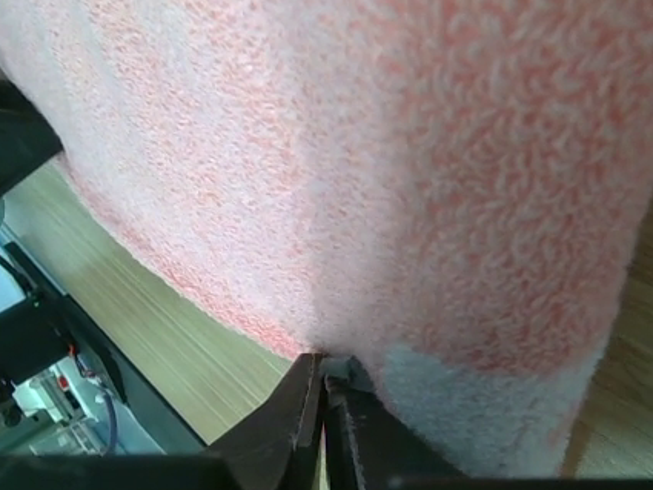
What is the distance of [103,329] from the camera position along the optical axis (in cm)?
44.8

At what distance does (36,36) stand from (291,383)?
0.437 ft

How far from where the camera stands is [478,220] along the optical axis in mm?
83

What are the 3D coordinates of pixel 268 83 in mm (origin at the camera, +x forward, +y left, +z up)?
(103, 10, 27)

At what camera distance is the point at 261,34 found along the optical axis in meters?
0.097

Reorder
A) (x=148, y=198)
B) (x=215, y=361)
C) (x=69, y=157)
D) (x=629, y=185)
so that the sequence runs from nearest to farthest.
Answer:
(x=629, y=185) → (x=148, y=198) → (x=69, y=157) → (x=215, y=361)

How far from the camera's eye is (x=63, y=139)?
0.689 ft

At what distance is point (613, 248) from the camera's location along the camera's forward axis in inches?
3.03

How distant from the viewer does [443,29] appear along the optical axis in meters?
0.072

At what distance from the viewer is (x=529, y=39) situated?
0.066 m

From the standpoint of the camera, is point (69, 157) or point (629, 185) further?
point (69, 157)

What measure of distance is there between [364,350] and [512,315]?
0.131 feet

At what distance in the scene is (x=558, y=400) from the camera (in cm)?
9.6

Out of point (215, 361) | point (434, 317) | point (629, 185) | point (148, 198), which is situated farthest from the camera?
point (215, 361)

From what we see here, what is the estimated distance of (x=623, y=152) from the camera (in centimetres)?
6.9

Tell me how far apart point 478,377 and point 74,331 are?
0.466 m

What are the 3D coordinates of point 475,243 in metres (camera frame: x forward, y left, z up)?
(0.085, -0.021, 0.000)

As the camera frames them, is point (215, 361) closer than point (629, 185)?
No

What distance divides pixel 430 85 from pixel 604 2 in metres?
0.022

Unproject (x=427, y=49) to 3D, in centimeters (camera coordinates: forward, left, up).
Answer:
(7.4, -1.2, 2.3)

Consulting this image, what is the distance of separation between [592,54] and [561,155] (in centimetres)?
1.2

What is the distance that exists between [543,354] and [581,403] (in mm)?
15

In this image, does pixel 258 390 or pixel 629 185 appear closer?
pixel 629 185
